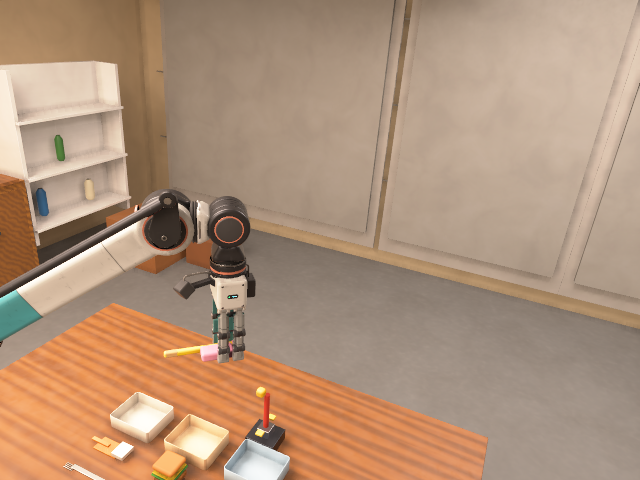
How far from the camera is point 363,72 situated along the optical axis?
3.976 metres

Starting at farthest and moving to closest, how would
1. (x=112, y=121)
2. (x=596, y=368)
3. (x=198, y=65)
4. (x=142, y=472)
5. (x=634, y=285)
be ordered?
(x=198, y=65)
(x=112, y=121)
(x=634, y=285)
(x=596, y=368)
(x=142, y=472)

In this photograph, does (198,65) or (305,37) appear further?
(198,65)

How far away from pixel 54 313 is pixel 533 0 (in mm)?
3992

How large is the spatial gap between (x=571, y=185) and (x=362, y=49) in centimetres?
192.1

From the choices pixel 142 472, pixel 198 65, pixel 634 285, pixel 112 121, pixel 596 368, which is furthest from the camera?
pixel 198 65

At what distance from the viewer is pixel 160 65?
487.2 cm

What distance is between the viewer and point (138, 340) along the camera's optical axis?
203.3 cm

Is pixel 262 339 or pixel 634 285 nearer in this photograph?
pixel 262 339

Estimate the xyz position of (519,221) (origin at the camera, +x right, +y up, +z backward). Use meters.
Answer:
(1.589, 0.147, -3.886)

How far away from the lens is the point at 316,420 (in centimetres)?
170.4

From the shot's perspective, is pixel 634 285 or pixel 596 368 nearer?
pixel 596 368

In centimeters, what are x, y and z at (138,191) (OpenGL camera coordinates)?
(-197.6, 52.8, -531.4)

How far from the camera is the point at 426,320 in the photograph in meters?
3.773

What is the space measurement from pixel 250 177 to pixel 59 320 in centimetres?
213.6

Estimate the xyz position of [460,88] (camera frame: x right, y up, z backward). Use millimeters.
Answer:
(1071, 1155, -3719)

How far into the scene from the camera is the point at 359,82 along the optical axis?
4.018 meters

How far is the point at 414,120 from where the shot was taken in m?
3.944

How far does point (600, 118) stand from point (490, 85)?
0.786 m

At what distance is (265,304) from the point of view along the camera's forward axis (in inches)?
149.77

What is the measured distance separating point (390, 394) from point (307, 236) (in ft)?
7.208

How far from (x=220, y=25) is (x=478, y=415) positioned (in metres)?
3.761

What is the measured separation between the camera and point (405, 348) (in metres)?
3.425
